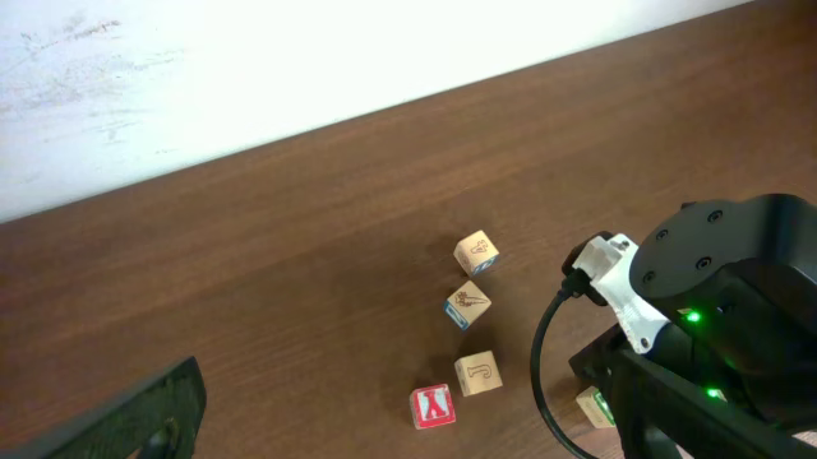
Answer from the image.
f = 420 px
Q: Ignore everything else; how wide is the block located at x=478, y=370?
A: About 35 millimetres
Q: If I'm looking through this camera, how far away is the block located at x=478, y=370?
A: About 355 millimetres
